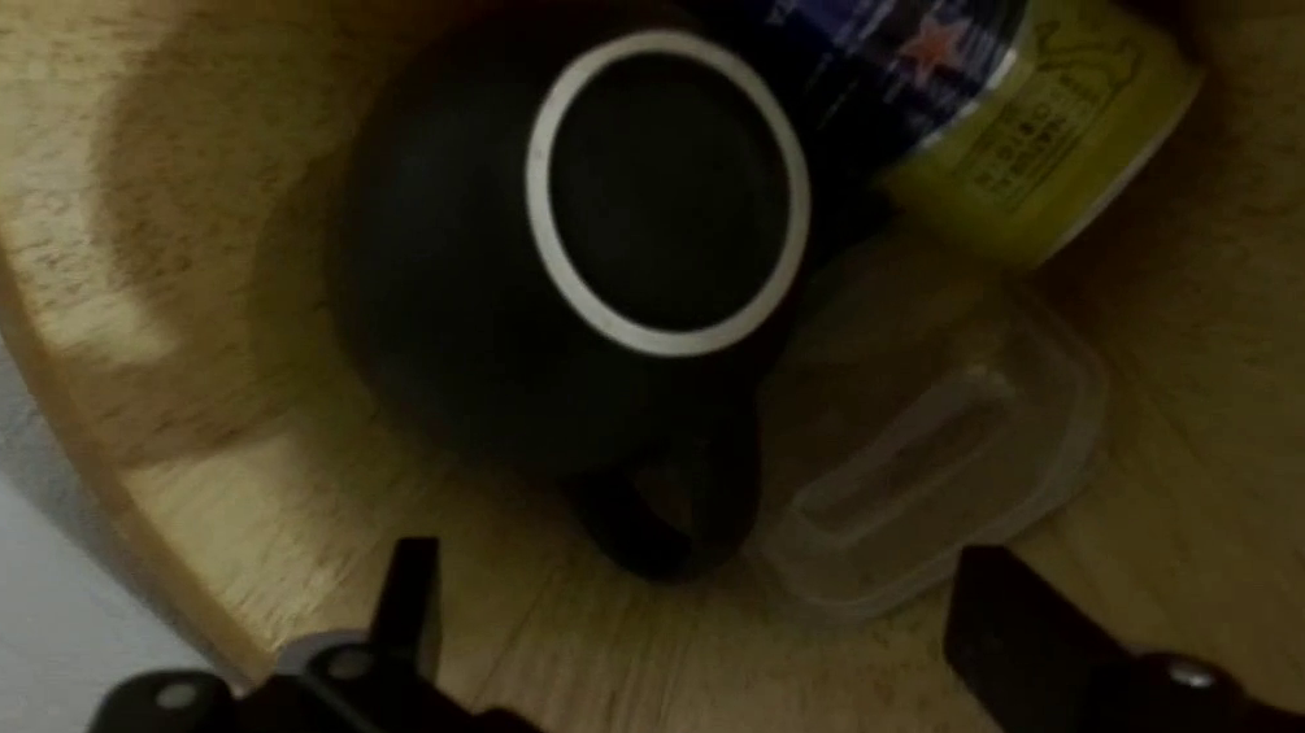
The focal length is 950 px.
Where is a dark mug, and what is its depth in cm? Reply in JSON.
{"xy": [571, 231], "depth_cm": 17.0}
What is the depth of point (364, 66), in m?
0.243
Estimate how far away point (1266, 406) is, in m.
0.179
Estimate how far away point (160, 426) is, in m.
0.233
